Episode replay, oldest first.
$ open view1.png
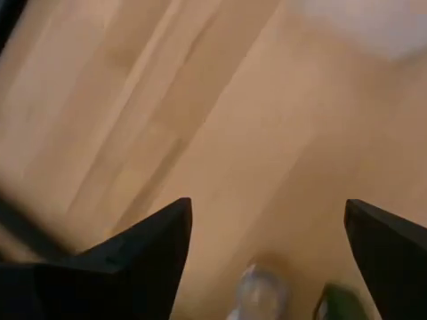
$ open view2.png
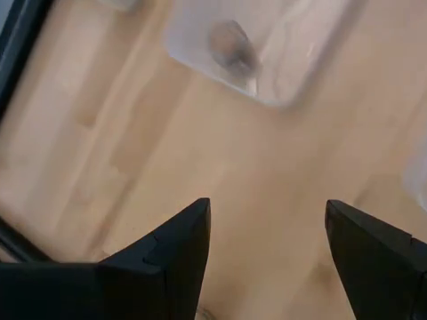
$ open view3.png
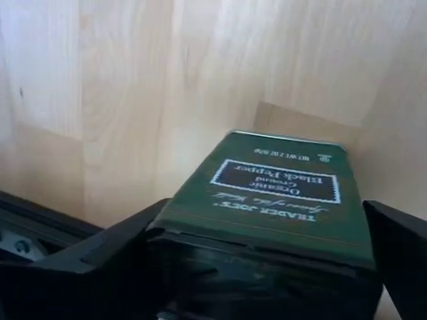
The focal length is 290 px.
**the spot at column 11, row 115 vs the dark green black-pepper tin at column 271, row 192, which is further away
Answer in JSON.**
{"result": "spot at column 11, row 115"}

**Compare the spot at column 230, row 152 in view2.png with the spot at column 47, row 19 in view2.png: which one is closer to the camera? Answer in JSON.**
{"result": "spot at column 230, row 152 in view2.png"}

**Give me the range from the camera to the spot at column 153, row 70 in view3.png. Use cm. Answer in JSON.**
{"result_cm": 14.2}

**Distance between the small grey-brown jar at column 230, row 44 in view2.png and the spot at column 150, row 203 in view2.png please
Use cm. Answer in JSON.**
{"result_cm": 21.6}

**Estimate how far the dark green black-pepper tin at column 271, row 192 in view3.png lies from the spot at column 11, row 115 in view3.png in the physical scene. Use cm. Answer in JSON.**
{"result_cm": 17.0}

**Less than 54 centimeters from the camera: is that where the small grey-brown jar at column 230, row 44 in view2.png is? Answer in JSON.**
{"result": true}

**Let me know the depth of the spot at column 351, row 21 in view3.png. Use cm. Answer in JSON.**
{"result_cm": 10.8}

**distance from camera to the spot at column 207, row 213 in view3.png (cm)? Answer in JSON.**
{"result_cm": 7.8}

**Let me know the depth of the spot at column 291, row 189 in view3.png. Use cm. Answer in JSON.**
{"result_cm": 8.8}

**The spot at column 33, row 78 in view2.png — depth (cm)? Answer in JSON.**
{"result_cm": 43.1}

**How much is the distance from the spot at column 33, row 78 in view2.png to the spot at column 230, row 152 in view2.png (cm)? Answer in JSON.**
{"result_cm": 31.3}

